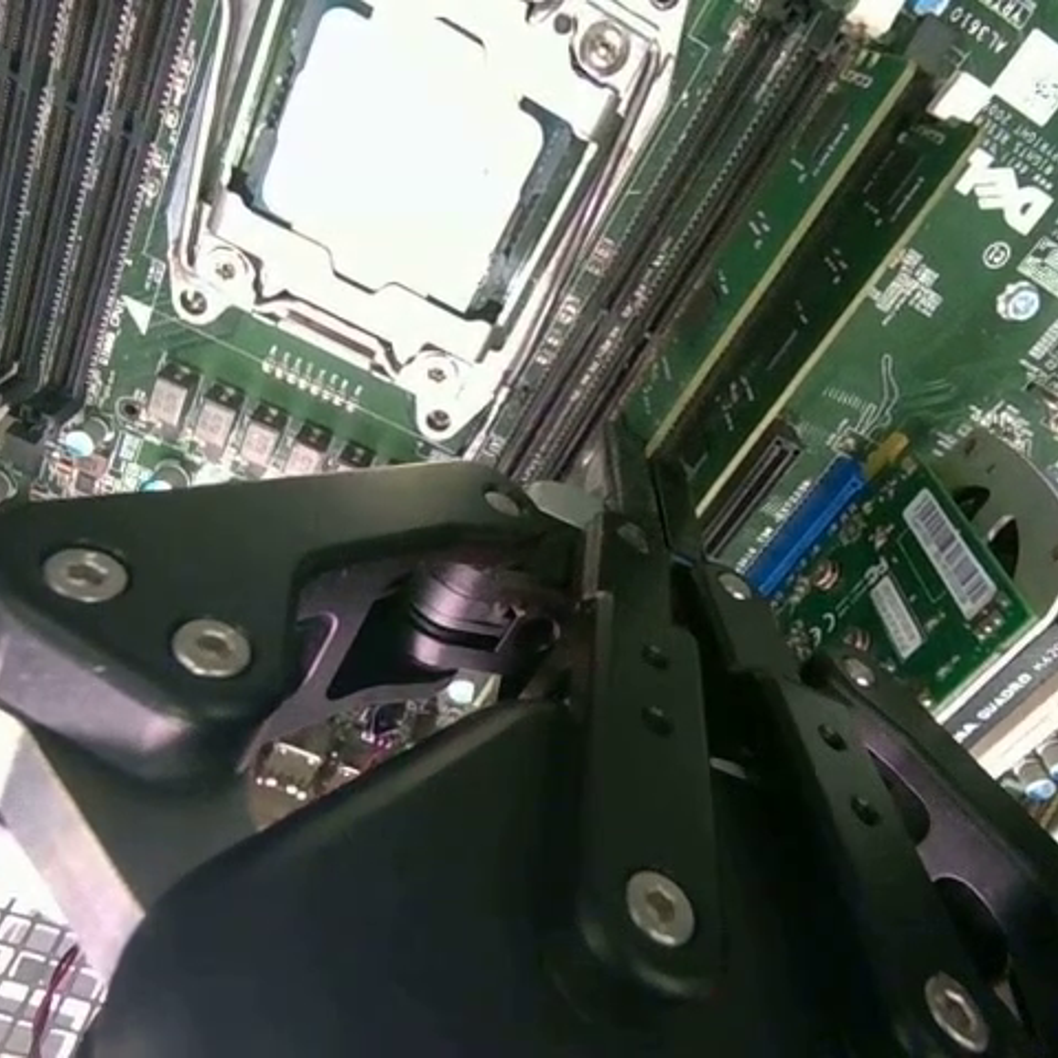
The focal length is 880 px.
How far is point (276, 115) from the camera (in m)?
0.16
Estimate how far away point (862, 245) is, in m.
0.15
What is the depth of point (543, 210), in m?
0.17
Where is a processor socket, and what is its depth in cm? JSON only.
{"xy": [424, 164], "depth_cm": 15.9}
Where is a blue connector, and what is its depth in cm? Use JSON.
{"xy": [840, 483], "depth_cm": 19.4}
